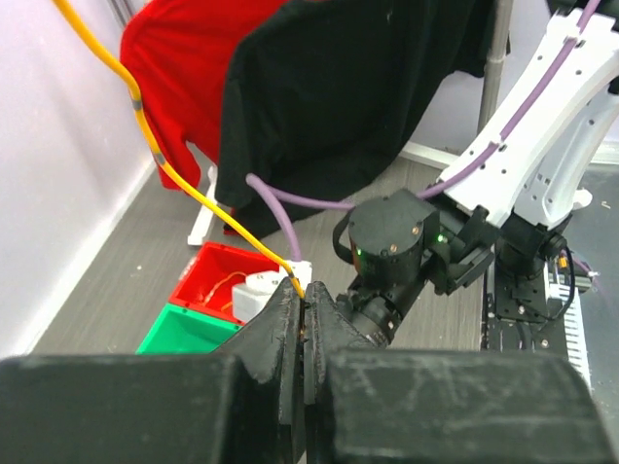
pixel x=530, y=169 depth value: 0.367 meters
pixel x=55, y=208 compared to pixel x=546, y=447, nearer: Pixel x=546, y=447
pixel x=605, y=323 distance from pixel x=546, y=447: 0.706 meters
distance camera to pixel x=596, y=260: 0.661 meters
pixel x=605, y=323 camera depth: 0.597 meters
